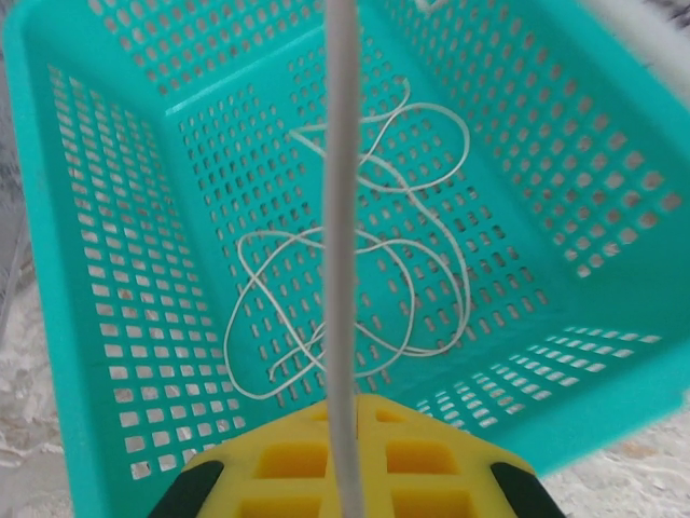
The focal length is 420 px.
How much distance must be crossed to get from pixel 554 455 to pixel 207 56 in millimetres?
336

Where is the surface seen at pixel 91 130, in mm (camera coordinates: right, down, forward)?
(-161, -81, 260)

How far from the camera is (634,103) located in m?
0.156

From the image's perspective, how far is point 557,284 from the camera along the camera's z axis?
0.234m

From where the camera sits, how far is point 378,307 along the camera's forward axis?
253 mm

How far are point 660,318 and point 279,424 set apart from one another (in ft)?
0.492

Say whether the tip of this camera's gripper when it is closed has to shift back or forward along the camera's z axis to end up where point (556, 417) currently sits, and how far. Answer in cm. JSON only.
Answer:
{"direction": "forward", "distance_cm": 3.5}

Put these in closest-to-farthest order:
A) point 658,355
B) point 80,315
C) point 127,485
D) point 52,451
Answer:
point 658,355, point 127,485, point 80,315, point 52,451

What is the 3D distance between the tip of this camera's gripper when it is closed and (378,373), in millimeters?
152

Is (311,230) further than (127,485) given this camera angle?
Yes

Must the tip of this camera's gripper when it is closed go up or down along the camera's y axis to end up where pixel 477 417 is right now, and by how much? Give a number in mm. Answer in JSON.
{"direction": "down", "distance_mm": 24}

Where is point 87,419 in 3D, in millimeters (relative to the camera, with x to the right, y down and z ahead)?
(-101, 62, 162)

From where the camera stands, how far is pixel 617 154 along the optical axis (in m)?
0.172

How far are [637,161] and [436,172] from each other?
12.4 cm

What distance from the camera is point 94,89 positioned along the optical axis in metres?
0.286

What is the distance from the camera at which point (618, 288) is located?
0.198 meters

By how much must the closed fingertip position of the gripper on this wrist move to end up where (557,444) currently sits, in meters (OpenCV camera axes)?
(0.061, 0.020, 0.033)

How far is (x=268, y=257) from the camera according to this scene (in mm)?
280

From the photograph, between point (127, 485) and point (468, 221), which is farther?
point (468, 221)

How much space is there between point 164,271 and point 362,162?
143 mm

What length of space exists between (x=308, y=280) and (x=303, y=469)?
7.84 inches

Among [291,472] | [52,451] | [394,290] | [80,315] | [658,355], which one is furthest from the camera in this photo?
[52,451]

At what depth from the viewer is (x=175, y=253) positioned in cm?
27.0

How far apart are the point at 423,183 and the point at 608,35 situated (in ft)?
0.416

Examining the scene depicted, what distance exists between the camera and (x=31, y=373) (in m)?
0.297

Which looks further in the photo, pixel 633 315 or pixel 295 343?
pixel 295 343

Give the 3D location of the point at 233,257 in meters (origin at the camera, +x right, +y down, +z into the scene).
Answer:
(-0.079, -0.002, 0.285)
